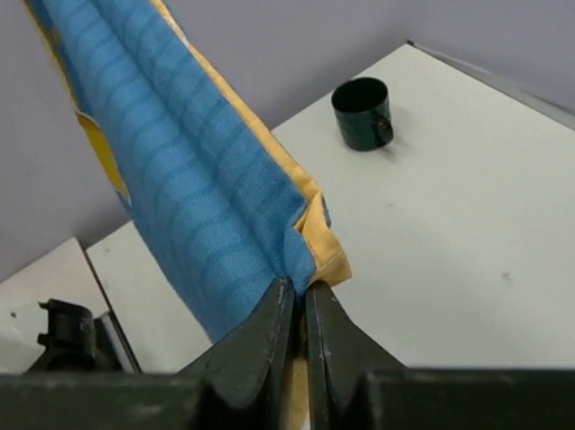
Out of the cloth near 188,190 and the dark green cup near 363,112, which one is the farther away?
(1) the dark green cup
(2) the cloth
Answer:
(1)
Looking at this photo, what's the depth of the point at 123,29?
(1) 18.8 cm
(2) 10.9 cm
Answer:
(1)
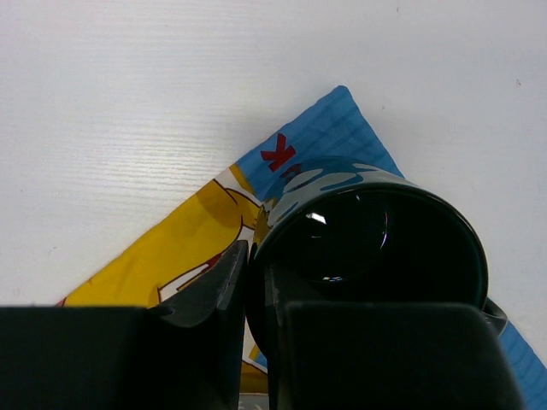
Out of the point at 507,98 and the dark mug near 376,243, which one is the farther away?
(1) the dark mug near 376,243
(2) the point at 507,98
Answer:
(2)
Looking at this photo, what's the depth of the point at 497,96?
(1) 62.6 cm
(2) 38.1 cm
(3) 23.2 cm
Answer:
(3)
